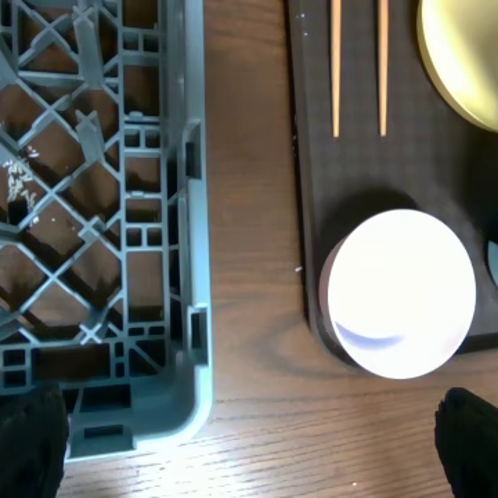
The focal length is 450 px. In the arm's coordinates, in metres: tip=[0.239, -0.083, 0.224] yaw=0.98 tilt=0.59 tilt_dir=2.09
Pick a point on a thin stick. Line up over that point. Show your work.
Thin stick: pixel (335, 82)
Where the gripper would land: (158, 317)
Gap right in the picture ≈ 0.133 m
Gap up in the picture ≈ 0.183 m
Picture right, in the arm's axes = (cos(yaw), sin(yaw)) = (cos(0.98), sin(0.98)) = (0.557, 0.830)
Picture up, in the arm's axes = (-sin(yaw), cos(yaw)) = (-0.830, 0.557)
Move = gap right * picture right + gap up * picture up = 0.133 * (0.557, 0.830) + 0.183 * (-0.830, 0.557) = (-0.078, 0.212) m
Target = tip + move = (0.239, -0.083) + (-0.078, 0.212) = (0.161, 0.129) m
Distance to move = sqrt((-0.078)^2 + 0.212^2) = 0.226 m
Lined up already (within 0.02 m)? 0.226 >= 0.02, so no
